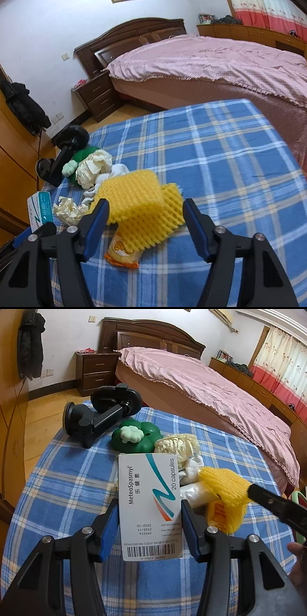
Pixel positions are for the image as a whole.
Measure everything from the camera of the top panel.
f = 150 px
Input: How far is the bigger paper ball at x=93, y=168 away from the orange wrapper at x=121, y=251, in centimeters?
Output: approx 12.3 cm
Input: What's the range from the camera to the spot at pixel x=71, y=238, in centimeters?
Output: 6.1 cm or so.
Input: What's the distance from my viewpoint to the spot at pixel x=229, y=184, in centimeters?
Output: That's 18.1 cm.
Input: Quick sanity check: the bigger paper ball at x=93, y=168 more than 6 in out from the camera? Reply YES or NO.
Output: YES
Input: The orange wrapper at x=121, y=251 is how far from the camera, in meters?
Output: Roughly 0.137 m from the viewpoint.
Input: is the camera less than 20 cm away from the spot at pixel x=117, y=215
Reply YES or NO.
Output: YES
